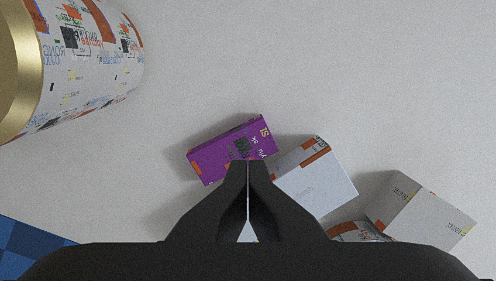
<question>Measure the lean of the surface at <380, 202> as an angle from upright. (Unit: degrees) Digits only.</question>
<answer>0</answer>
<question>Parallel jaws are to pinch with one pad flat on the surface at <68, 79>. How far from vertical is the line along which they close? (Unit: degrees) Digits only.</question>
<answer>90</answer>
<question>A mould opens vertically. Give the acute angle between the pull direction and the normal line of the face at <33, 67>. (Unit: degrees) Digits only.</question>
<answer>45</answer>
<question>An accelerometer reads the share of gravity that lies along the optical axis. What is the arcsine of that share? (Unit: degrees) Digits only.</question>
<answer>72</answer>
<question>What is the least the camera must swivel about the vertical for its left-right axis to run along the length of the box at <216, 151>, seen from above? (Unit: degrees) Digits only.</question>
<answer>26</answer>
